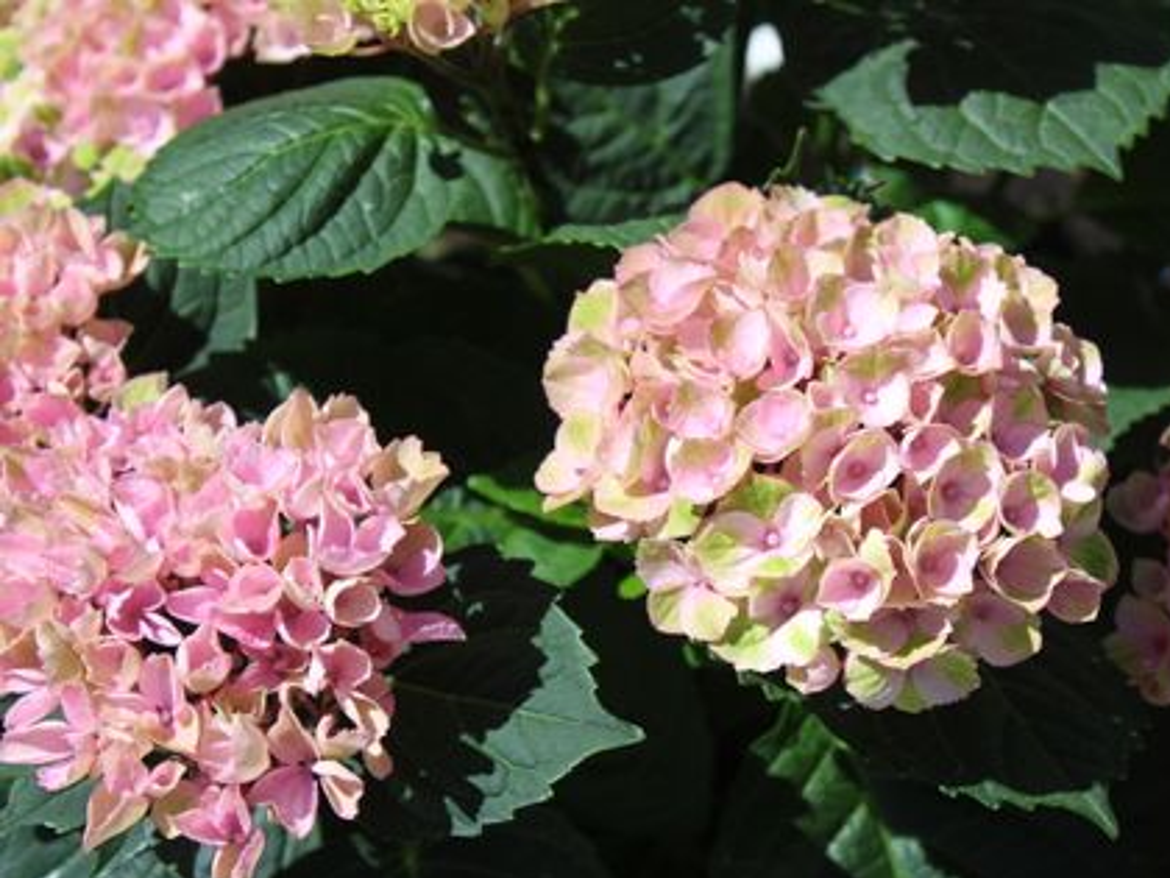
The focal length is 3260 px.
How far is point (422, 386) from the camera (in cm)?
99.9
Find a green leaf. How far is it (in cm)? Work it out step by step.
Location: (321, 185)
Edge pixels: (132, 202), (513, 168)
Size in the image = sqrt((513 - 132)**2 + (202 - 168)**2) = 383 px
Actual size ~ 11.0 cm
Distance = focal length * actual size / size in the image = 3260 * 11.0 / 383 = 93.6 cm
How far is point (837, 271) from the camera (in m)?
0.82
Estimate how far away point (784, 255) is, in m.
0.82
